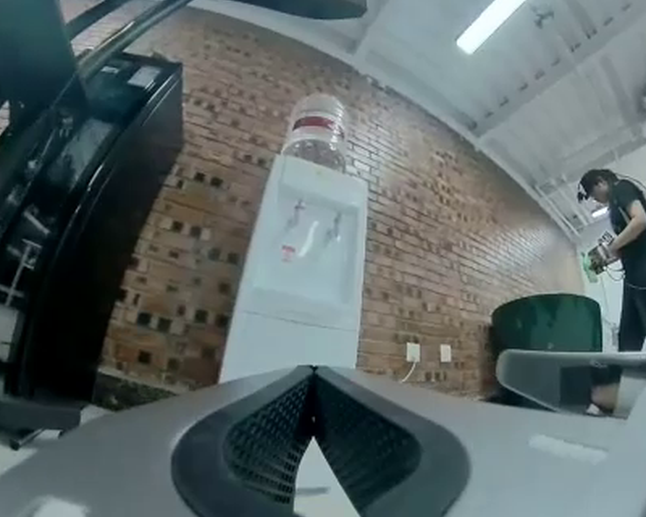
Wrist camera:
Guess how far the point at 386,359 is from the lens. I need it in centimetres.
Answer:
104.5 cm.
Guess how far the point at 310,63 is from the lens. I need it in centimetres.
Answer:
145.5 cm.
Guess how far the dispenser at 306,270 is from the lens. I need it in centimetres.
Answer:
59.4 cm.
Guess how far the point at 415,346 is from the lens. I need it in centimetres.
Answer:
113.6 cm.
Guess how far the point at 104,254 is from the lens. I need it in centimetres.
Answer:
49.8 cm.
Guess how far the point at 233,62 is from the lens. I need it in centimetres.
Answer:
115.9 cm.
